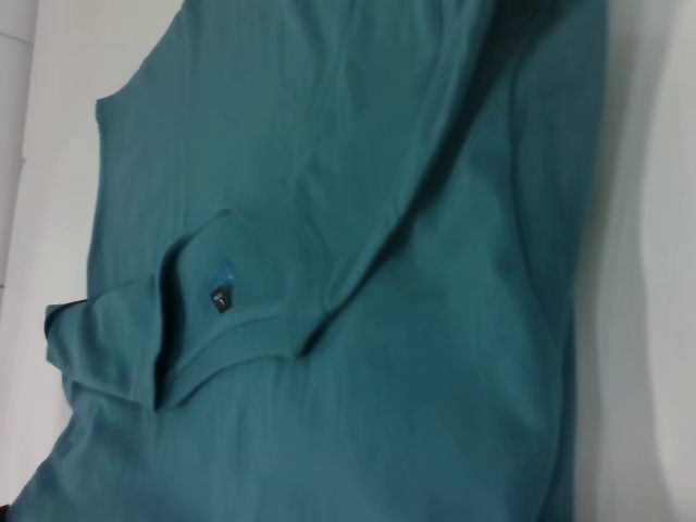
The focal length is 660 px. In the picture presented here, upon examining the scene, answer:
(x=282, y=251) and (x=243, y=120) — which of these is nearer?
(x=282, y=251)

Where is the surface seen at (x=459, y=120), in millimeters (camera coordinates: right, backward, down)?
(43, -269, -58)

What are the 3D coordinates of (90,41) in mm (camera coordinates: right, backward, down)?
(-303, -764, -255)

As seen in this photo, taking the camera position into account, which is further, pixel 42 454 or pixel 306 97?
pixel 42 454

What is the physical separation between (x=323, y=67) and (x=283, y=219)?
0.271ft

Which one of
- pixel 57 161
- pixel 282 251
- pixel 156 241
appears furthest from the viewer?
pixel 57 161

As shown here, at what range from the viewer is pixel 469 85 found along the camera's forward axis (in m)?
0.265

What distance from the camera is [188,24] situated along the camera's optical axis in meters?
0.519

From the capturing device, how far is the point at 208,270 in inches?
16.10

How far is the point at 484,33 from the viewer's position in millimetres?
261

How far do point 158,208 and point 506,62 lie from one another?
12.87 inches

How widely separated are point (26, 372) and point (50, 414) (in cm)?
12.7

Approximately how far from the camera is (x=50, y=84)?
0.894 metres

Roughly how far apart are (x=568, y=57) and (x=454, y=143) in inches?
2.07

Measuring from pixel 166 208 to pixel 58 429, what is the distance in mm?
271

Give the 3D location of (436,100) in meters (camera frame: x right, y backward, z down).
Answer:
(0.034, -0.274, -0.068)

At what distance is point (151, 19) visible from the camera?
0.596 meters

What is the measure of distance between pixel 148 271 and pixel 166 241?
3.2 centimetres

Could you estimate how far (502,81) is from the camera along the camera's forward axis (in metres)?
0.255

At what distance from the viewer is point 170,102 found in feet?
1.721

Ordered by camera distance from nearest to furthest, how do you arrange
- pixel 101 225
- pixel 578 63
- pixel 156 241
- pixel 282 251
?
pixel 578 63, pixel 282 251, pixel 156 241, pixel 101 225

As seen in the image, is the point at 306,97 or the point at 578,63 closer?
the point at 578,63

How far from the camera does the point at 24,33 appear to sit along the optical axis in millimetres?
1045
